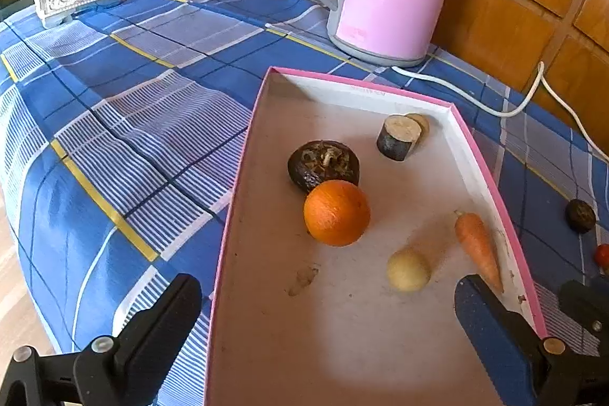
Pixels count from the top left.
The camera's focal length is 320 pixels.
Prompt: For someone opposite the camera, to bring the carrot closer to the dark fruit at x=324, y=163, should I say move it to your right or left?
Response: right

Prompt: After spinning the image half a turn, is the carrot on the right-hand side?
Response: no

Prompt: Which way, left or right, should you tell someone standing behind the camera and facing the same way to turn so the pale round fruit at x=409, y=270 is straight ahead?
Response: right

